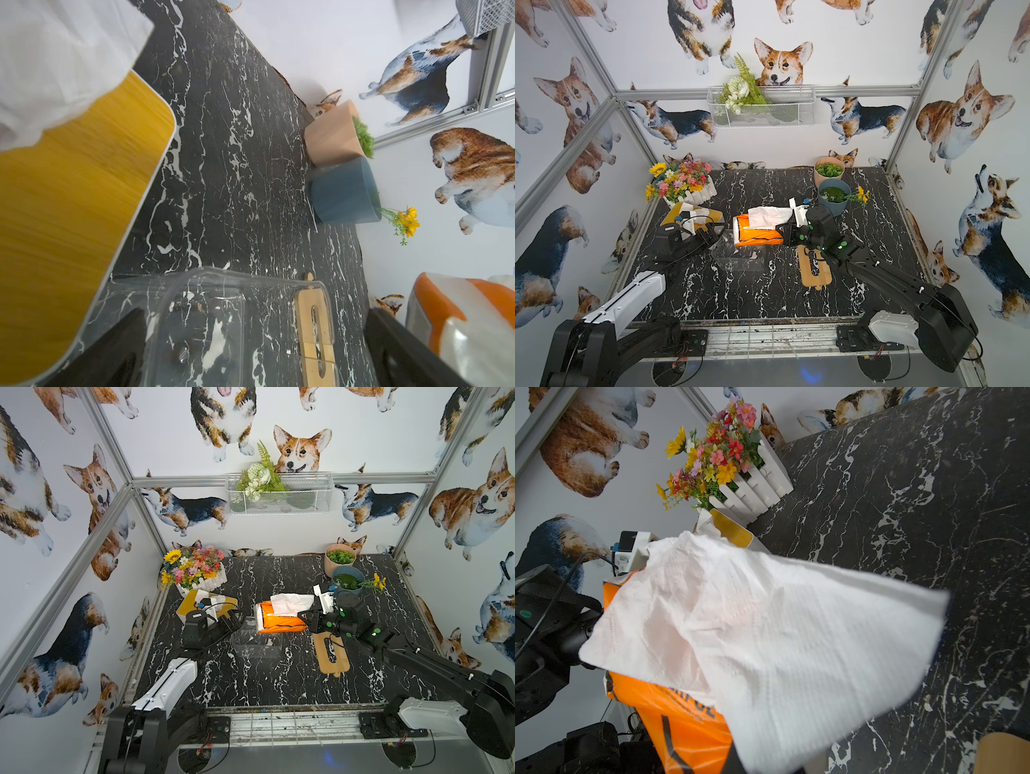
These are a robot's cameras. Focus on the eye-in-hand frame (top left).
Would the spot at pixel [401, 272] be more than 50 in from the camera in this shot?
No.
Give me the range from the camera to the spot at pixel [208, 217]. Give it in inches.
Around 10.4 in.
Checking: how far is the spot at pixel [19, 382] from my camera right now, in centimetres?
Around 6.8 cm.
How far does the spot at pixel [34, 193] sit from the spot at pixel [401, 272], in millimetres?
Around 860 mm.
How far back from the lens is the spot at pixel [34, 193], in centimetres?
Around 7.9 cm.
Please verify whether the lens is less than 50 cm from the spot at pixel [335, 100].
No.
